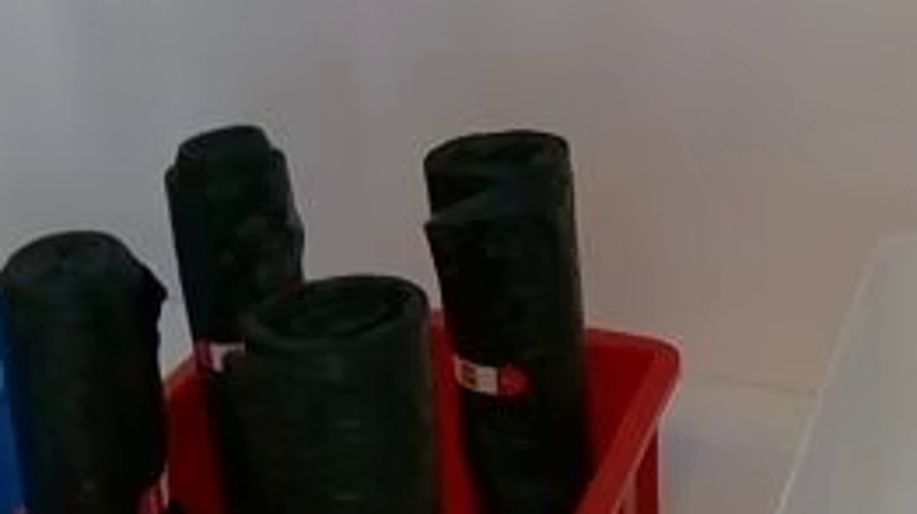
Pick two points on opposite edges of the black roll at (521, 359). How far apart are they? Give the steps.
Physical size ≈ 4.2 cm
Endpoints: (456, 365), (582, 355)
Size in the image = sqrt((582 - 456)^2 + (365 - 355)^2) = 126 px
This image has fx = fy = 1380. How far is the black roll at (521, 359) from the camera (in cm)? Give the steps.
Distance = focal length * physical size / size in the image = 1380 * 4.2 / 126 = 46.0 cm
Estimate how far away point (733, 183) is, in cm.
59.2
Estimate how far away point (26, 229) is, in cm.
71.1
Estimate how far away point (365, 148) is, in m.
0.636
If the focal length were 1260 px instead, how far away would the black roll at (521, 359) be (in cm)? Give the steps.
Distance = focal length * physical size / size in the image = 1260 * 4.2 / 126 = 42.0 cm
